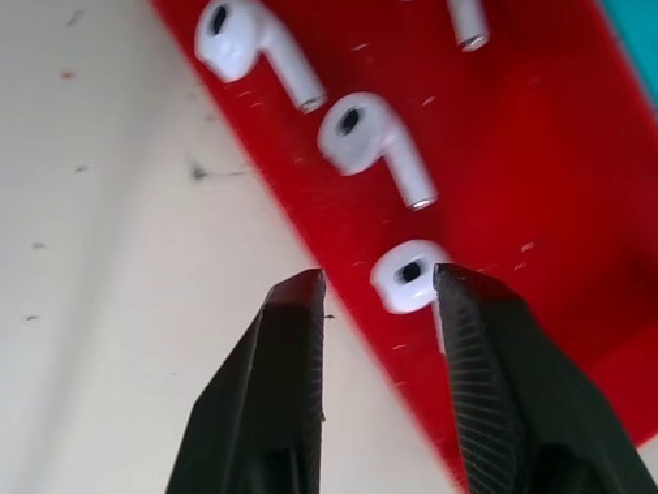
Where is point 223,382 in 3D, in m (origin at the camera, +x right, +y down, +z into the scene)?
(-0.014, 0.018, 0.070)

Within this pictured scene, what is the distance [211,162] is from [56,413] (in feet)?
0.277

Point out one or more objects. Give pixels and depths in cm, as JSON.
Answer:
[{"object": "earbuds", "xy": [407, 276], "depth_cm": 13.4}]

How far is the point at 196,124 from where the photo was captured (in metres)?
0.140

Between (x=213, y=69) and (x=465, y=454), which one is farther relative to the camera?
(x=213, y=69)

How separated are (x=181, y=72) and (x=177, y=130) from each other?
0.051 ft

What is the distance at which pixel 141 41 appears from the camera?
0.135 metres

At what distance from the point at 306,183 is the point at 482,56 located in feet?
0.194

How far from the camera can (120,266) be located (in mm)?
145

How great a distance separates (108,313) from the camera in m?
0.146

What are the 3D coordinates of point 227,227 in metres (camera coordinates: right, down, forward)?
(-0.028, -0.005, 0.144)

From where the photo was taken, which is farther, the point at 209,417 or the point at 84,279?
the point at 84,279

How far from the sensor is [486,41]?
13.7 cm

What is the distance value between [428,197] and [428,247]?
0.044ft

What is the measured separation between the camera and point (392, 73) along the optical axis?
5.40 inches

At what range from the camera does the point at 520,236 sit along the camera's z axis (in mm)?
145

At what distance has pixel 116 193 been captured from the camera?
142mm
